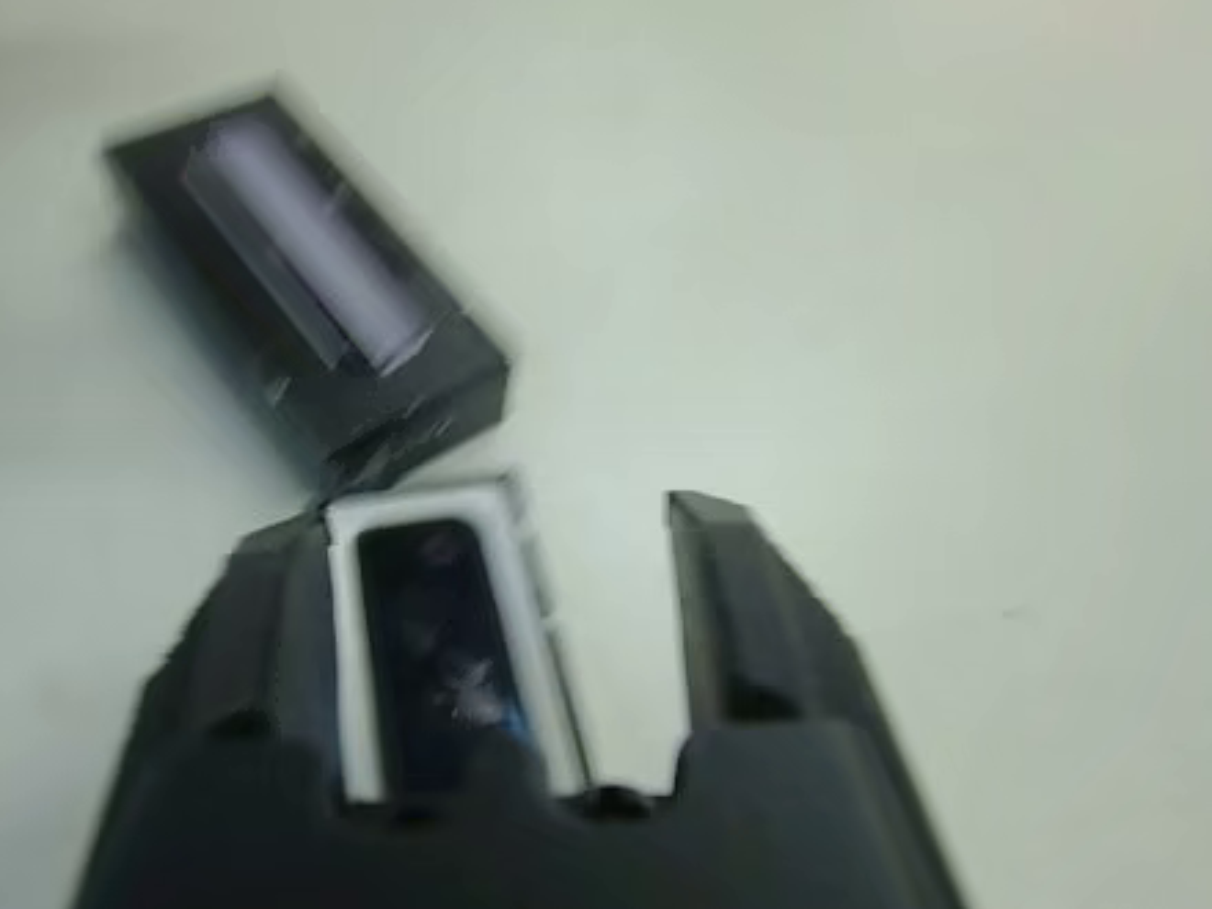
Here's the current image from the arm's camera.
> Please work out how wide the box is.
Maybe 5.3 centimeters.
> What's the range from the camera to the box?
Its depth is about 18.8 centimeters.
